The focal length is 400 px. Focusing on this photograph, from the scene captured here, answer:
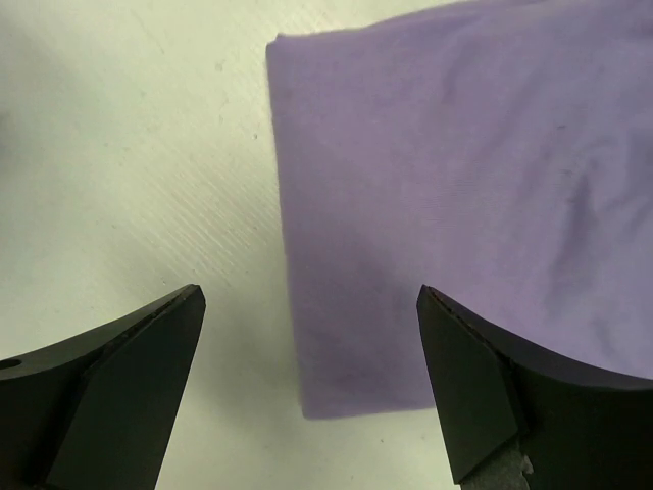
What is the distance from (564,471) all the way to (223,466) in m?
0.228

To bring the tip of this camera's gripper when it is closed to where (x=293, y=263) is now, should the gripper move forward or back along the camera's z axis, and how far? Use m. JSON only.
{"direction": "forward", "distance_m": 0.077}

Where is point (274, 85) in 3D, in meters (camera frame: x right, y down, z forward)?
(-0.028, -0.089, 0.213)

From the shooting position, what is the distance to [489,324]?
10.5 centimetres

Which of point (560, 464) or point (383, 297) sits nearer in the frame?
point (560, 464)

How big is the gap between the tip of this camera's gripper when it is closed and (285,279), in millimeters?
80

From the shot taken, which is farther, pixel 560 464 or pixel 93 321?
pixel 93 321

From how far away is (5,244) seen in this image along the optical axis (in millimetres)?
229

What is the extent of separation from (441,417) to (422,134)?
0.147 metres

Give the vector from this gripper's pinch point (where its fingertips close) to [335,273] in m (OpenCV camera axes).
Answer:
(0.011, -0.004, 0.077)

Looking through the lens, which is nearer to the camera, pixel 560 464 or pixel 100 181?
pixel 560 464

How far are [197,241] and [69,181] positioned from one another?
0.080 m

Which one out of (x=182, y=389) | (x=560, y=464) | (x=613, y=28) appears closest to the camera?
(x=560, y=464)

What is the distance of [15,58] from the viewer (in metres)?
0.216

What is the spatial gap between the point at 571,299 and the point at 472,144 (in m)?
0.104

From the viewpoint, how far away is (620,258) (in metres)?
0.220

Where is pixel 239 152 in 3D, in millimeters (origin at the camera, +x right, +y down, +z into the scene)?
(-48, -54, 219)

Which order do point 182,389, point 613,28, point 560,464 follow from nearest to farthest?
point 560,464, point 182,389, point 613,28

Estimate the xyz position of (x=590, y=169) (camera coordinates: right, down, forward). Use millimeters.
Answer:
(143, -44, 214)

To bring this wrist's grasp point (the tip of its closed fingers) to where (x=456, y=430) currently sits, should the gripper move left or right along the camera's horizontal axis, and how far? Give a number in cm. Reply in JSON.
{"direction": "right", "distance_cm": 4.2}

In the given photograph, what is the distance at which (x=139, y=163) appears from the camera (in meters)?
0.221

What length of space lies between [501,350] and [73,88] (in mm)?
246

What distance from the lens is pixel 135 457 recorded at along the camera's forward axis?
98 mm

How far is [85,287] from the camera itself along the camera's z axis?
0.231m

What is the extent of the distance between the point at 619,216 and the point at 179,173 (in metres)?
0.244

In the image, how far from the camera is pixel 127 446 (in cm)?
9.4

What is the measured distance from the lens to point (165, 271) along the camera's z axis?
0.228m
